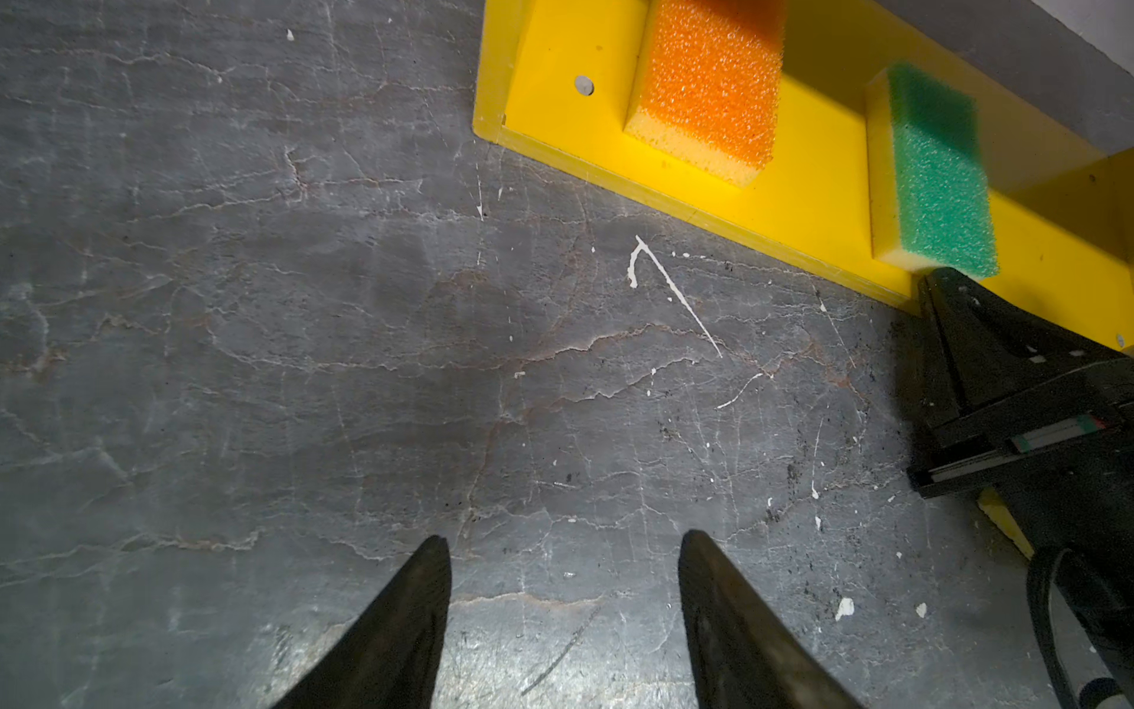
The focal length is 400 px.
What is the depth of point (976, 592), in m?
0.219
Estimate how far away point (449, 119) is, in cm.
17.8
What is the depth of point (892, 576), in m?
0.204
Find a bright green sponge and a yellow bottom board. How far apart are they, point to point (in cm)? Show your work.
Bright green sponge: at (931, 220), depth: about 21.5 cm
Yellow bottom board: at (797, 215), depth: about 21.4 cm
Offset in the image plane: about 7.3 cm
Depth offset = 21.5 - 21.4 = 0.1 cm
Total distance = sqrt(offset in the image plane^2 + depth offset^2) = sqrt(7.3^2 + 0.1^2) = 7.3 cm
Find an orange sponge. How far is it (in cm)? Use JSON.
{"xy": [710, 60], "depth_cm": 18.7}
